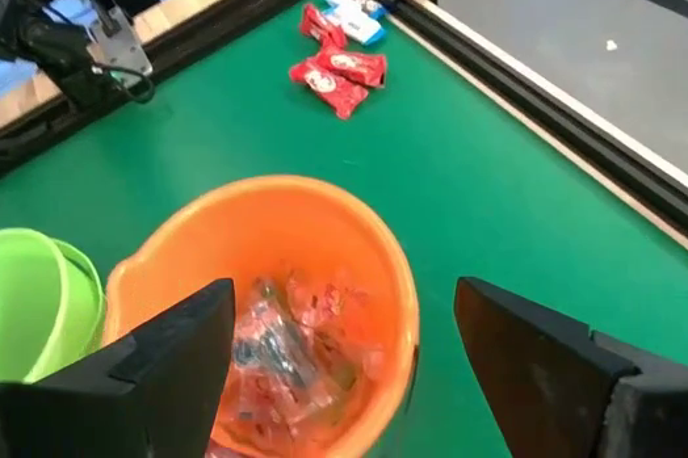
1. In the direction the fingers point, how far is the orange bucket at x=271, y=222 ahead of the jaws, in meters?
Approximately 0.160 m.
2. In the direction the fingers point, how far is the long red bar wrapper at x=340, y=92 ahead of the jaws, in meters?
Approximately 0.374 m.
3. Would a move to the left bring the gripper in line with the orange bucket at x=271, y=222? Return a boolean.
True
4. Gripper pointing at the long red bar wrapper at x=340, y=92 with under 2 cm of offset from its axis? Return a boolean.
False
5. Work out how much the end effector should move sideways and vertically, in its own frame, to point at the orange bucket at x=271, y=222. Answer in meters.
Left: 0.037 m, down: 0.039 m.
